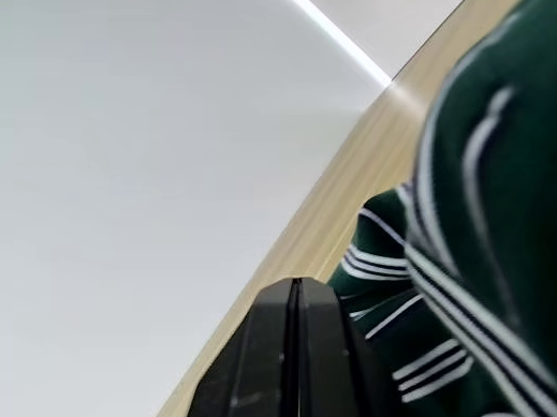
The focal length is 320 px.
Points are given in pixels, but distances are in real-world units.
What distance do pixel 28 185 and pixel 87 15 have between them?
0.36m

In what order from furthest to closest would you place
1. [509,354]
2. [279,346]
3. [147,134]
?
[147,134] → [509,354] → [279,346]

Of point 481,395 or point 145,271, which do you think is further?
point 145,271

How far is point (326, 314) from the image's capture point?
0.233ft

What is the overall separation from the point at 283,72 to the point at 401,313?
0.79 metres

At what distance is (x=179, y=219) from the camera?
0.67 m

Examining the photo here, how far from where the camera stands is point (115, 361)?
57.0cm

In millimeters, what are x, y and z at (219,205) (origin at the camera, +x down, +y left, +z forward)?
(-5, 125, 704)

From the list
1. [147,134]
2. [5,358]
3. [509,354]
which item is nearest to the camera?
[509,354]

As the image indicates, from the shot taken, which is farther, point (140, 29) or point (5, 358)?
point (140, 29)

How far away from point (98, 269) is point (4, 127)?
288mm

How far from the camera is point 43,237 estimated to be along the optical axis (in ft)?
1.89

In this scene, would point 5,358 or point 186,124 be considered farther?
point 186,124

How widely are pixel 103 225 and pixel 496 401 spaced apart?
65.6cm

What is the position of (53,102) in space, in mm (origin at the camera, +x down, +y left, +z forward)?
(-189, 408, 638)

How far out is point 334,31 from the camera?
855 mm

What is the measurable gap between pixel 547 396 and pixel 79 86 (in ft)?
2.60

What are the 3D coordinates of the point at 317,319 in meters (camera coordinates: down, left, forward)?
(0.025, -0.009, 0.070)

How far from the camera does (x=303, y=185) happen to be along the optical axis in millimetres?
772

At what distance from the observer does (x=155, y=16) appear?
2.457 ft

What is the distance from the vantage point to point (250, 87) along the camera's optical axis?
2.583ft

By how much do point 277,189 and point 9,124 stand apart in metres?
0.50

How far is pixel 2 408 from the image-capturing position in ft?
1.65
